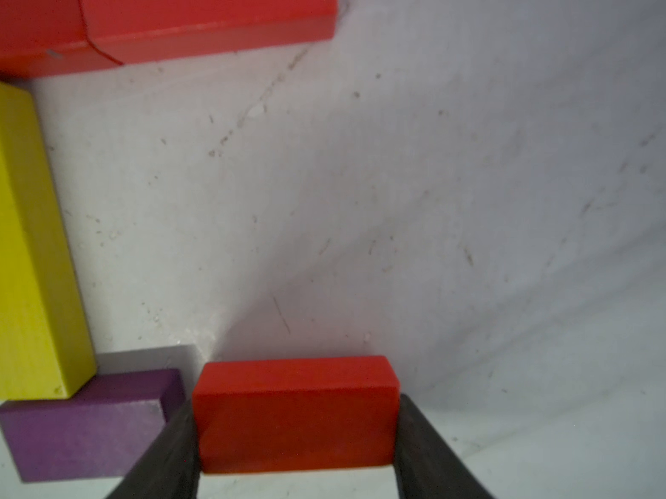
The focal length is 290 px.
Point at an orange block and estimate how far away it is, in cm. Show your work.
Pixel: (289, 415)
Endpoints: (195, 419), (398, 410)
Size in pixels = √((398 - 195)² + (419 - 410)²) = 203 px
Real size ≈ 5.9 cm
Depth = focal length · real size / size in pixels = 290 · 5.9 / 203 = 8.4 cm
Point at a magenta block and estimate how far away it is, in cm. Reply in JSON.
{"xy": [85, 436], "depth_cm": 9.5}
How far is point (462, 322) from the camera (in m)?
0.096
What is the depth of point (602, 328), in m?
0.095
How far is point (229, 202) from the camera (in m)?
0.091
